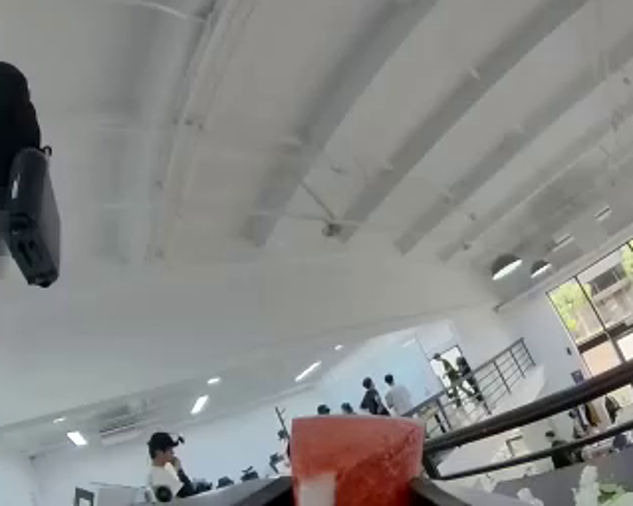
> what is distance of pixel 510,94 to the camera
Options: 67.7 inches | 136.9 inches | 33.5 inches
136.9 inches
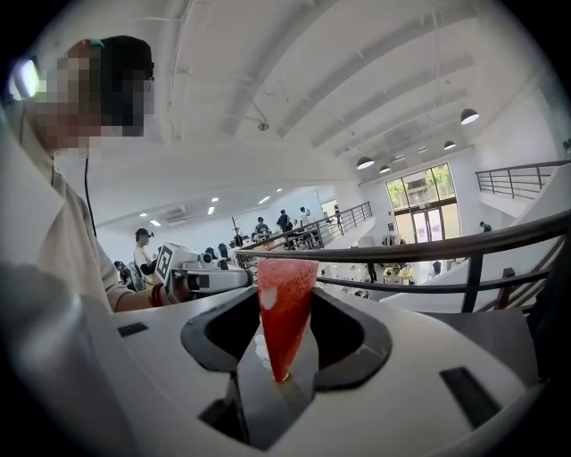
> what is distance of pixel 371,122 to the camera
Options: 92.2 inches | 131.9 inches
131.9 inches
